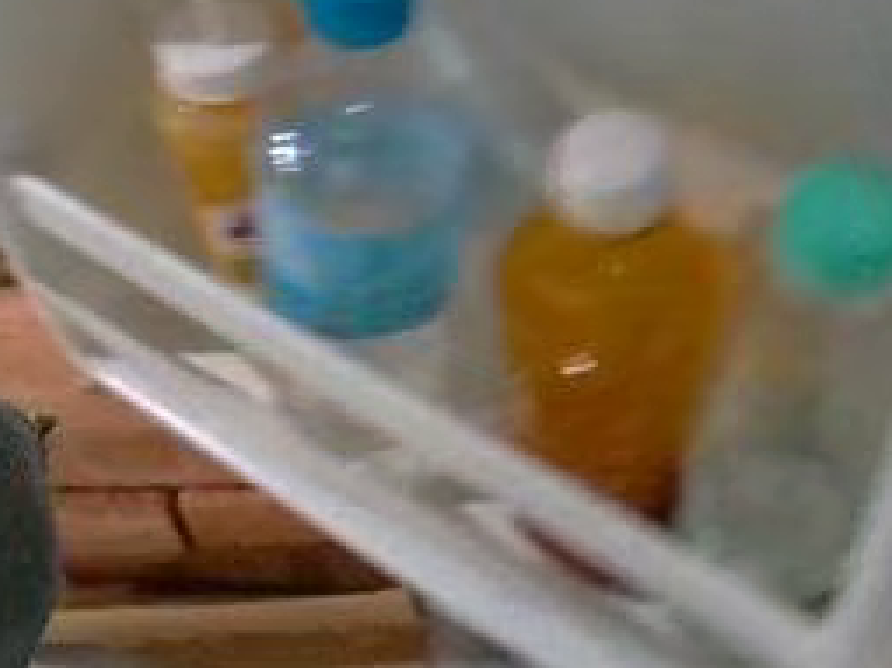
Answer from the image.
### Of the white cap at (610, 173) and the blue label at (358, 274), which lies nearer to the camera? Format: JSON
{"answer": "white cap"}

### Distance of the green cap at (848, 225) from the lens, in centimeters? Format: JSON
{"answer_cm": 32.4}

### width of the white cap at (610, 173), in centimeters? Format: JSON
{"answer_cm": 3.1}

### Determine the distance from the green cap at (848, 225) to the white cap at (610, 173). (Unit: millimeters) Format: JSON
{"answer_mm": 63}

